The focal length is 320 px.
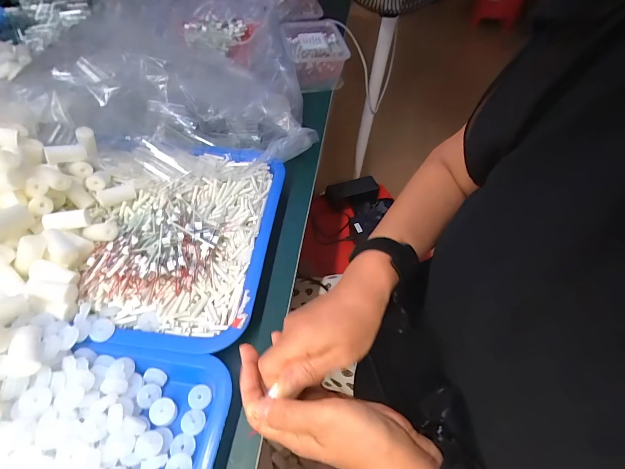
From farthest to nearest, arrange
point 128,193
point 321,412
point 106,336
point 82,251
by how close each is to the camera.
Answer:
point 128,193
point 82,251
point 106,336
point 321,412

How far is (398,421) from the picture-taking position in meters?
0.250

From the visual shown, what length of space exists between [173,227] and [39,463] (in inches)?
9.09

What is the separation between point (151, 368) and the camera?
311mm

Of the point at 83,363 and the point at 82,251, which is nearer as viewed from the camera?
the point at 83,363

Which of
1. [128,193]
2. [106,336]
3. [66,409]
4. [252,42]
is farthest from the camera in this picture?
[252,42]

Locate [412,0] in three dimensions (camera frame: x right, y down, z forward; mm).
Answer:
(222, -519, 714)

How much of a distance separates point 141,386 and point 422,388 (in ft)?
0.862

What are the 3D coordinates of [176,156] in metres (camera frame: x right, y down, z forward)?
(-0.187, -0.108, 0.443)

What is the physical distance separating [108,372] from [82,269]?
0.418 feet

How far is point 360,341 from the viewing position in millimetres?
260

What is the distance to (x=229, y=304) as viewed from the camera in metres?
0.362

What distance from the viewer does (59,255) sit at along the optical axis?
33.0cm

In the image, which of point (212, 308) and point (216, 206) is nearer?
point (212, 308)

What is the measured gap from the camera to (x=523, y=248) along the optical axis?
0.883ft

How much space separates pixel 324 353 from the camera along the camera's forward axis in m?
0.255

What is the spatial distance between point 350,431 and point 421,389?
0.345ft

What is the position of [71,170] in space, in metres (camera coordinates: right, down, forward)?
(-0.304, -0.081, 0.404)

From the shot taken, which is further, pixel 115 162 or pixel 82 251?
pixel 115 162

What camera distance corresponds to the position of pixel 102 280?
341 mm

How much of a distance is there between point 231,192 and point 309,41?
395 mm

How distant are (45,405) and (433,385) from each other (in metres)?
0.333

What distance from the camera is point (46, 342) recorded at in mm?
287
